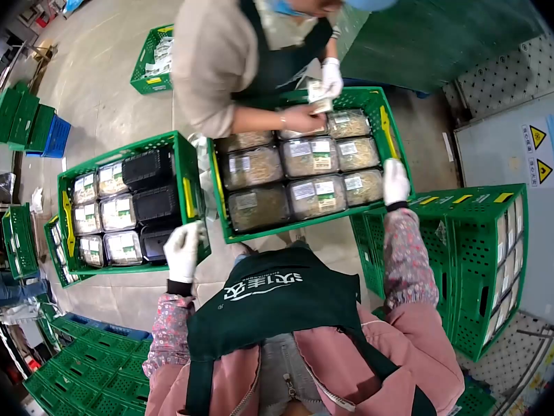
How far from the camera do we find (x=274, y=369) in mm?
194

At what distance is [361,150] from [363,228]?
2.327 ft

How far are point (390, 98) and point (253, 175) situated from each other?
1.613m

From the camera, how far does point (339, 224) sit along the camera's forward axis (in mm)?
1426

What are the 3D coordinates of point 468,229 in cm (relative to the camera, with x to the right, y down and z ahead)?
(60.6, 7.0, 46.6)

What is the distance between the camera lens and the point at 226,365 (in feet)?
0.655

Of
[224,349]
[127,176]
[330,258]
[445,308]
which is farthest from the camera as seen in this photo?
[330,258]

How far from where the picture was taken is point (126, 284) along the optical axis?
1.279m

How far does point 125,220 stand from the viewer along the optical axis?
604 mm

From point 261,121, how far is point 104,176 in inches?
25.17

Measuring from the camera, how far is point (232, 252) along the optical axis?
1371 millimetres

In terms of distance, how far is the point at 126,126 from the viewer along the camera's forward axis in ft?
4.422

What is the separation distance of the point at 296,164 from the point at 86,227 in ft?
2.787

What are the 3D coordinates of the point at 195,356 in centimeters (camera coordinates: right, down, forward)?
(-10.6, 19.4, 21.4)

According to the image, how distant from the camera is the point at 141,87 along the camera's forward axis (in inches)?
49.18

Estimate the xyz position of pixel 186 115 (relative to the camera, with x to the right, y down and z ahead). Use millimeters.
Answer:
(-207, -211, 424)

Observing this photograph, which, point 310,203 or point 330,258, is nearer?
point 310,203

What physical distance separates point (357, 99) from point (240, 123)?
19.13 inches

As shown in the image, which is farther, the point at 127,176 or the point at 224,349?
the point at 127,176

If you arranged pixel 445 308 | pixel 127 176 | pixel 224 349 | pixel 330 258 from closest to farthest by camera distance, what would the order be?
1. pixel 224 349
2. pixel 127 176
3. pixel 445 308
4. pixel 330 258

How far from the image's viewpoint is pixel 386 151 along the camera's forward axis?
698 millimetres

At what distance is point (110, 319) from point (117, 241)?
1.485 meters
